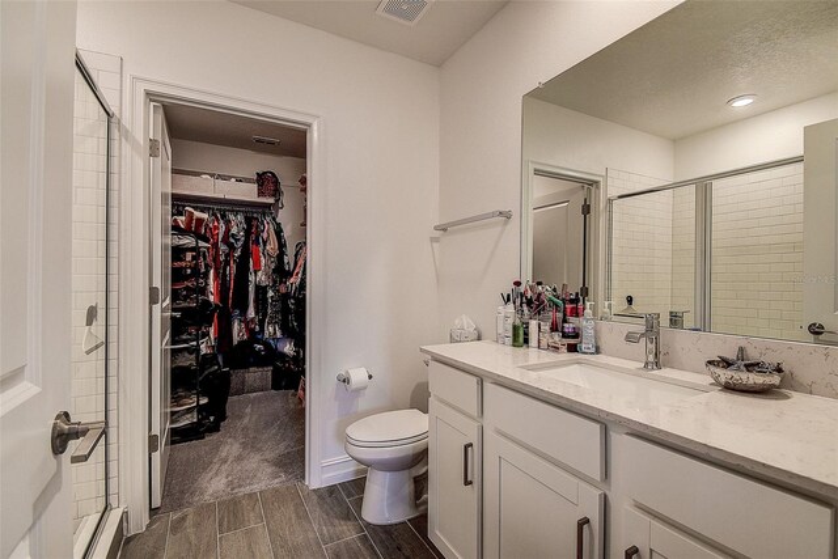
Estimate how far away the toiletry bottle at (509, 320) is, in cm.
179.2
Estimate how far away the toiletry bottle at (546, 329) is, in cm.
168.3
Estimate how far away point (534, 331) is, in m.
1.707
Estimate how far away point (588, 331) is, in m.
1.535
